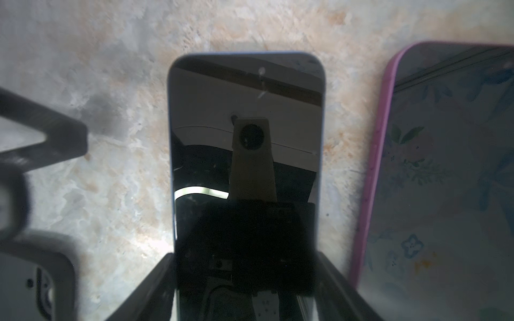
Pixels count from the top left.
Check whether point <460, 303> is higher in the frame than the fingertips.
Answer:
No.
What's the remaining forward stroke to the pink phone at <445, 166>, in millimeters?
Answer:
7 millimeters.
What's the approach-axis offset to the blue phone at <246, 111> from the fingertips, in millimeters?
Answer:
22 millimeters.
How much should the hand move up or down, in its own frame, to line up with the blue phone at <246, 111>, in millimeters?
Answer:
Up: 69 millimeters.
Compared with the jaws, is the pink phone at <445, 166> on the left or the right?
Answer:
Right.
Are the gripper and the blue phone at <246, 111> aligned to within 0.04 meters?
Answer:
No.
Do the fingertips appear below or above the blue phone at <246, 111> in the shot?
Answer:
Below.
